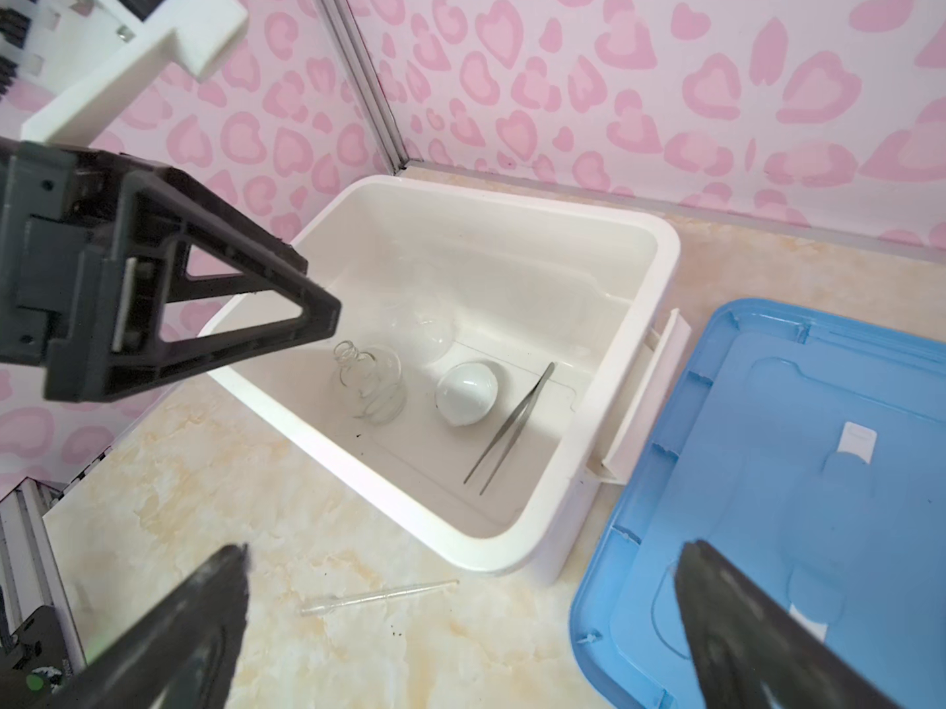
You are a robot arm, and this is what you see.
1. Tell me the sideways distance I'd have to cover to line up with the blue lid. Answer in centimetres. No need to be exact.
About 30 cm to the right, I think.
2. Tell me the sideways distance I'd have to cover to line up with the white bin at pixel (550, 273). Answer in centimetres. No need to be exact.
About 8 cm to the right, I think.
3. Tell me the sideways distance I'd have to cover to line up with the metal tweezers. Answer in centimetres. No need to be exact.
About 7 cm to the right, I think.
4. Would the metal tweezers remain out ahead of the end effector after it moves 60 cm forward? True or false?
False.
5. gripper pushed 20 cm where it points... still short of the blue lid? True or false?
False.
6. In the approach direction, what's the distance between the fingertips and the white bin? Answer in centimetres. No need to be exact.
29 cm in the pointing direction.
